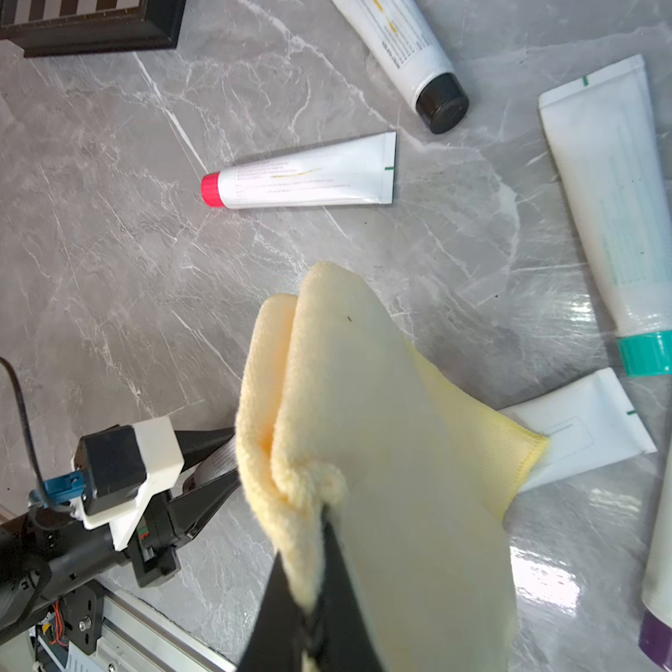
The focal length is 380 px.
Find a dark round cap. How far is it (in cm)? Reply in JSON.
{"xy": [442, 106], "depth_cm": 23.2}
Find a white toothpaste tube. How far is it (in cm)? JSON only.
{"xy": [345, 173], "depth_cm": 28.5}
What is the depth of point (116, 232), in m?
0.426
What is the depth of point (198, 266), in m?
0.364
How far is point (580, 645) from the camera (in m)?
0.214
